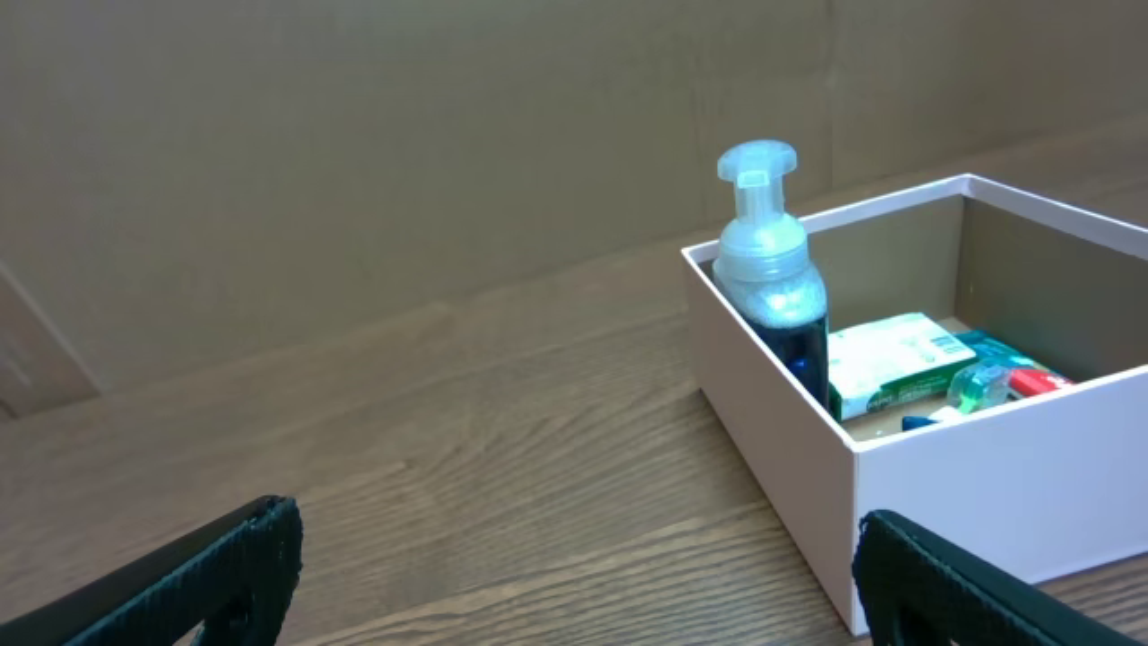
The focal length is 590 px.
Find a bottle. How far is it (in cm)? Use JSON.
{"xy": [766, 277], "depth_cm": 27.7}
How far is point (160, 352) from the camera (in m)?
0.581
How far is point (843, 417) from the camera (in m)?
0.326
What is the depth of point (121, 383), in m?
0.589
